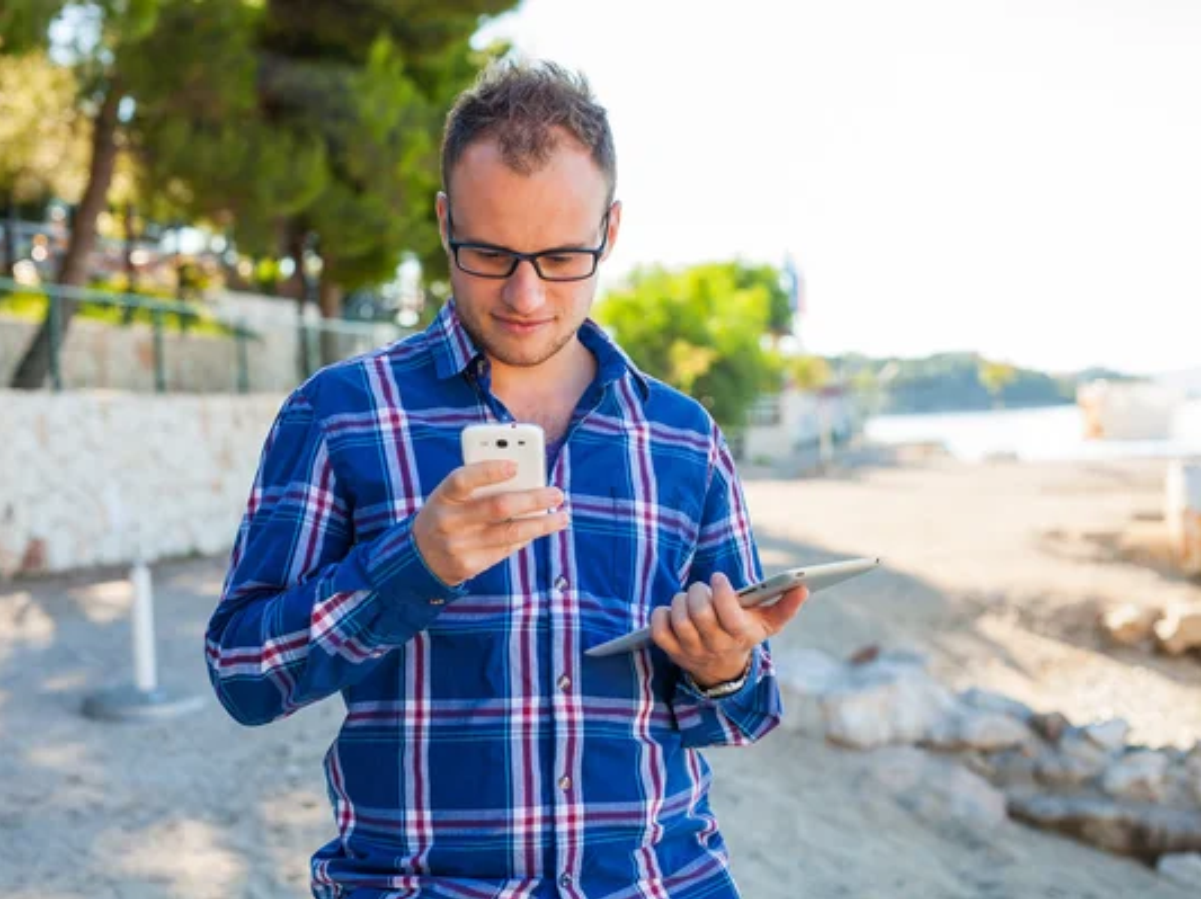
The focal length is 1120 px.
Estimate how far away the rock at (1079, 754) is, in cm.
561.7
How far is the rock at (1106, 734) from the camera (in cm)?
576.2
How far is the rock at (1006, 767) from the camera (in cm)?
566.4
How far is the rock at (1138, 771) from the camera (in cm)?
543.4
